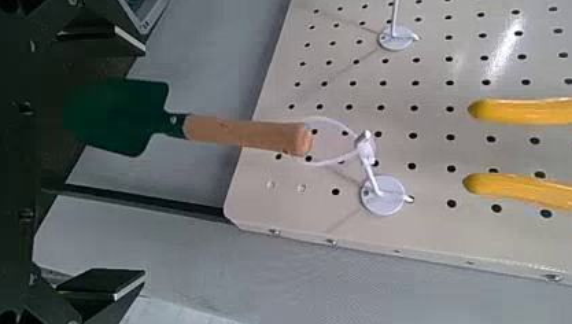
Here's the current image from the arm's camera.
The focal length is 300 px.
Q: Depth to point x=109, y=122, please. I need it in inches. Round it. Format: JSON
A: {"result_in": 9}
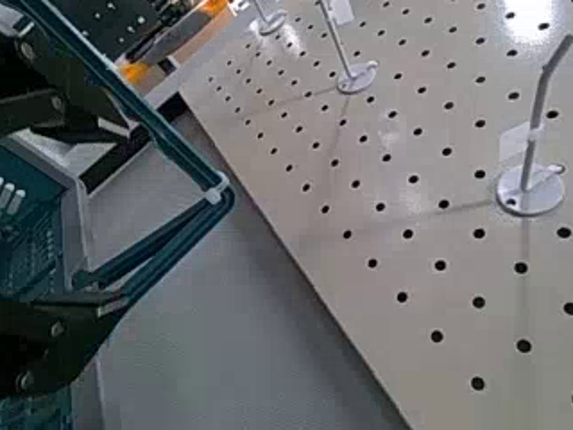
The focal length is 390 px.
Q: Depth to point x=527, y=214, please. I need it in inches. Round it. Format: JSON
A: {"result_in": 8}
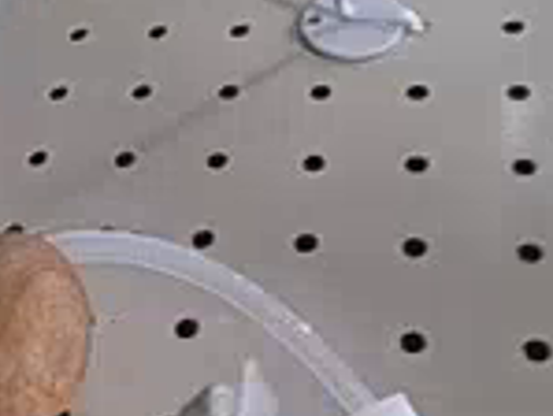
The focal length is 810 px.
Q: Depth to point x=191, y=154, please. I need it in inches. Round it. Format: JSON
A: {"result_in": 10}
